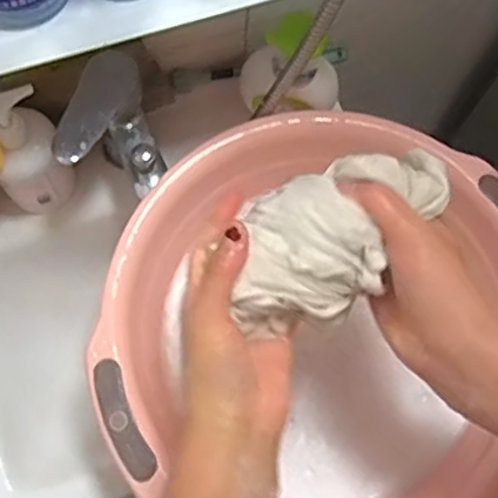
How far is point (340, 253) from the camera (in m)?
0.392
